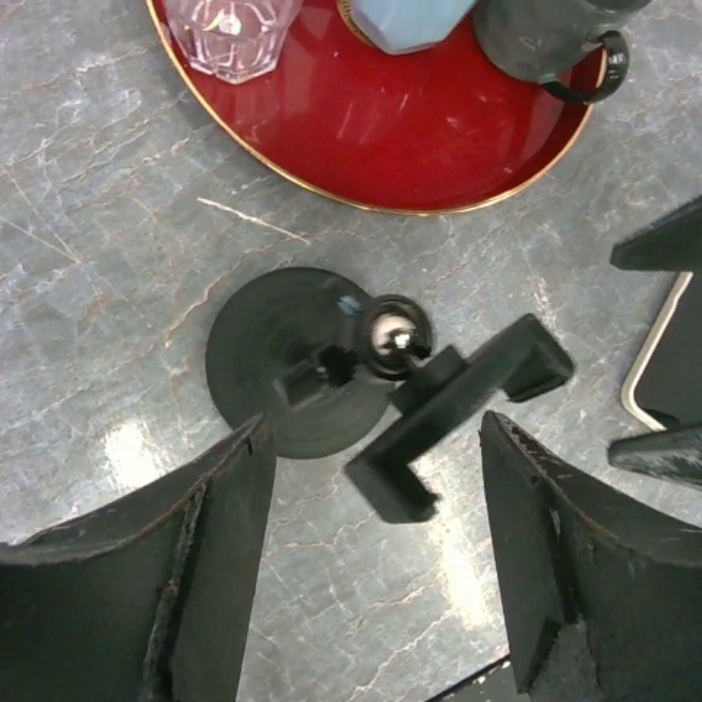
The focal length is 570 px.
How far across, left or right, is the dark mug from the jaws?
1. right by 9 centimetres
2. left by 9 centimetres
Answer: 1
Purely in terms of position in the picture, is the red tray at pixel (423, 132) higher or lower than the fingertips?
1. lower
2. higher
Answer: 2
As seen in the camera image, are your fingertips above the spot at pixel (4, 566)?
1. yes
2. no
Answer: 1
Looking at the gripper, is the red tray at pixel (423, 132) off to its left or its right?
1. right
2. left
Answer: 1
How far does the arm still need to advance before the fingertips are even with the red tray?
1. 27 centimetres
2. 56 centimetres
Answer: 1
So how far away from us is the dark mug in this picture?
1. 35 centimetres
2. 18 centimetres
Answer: 1
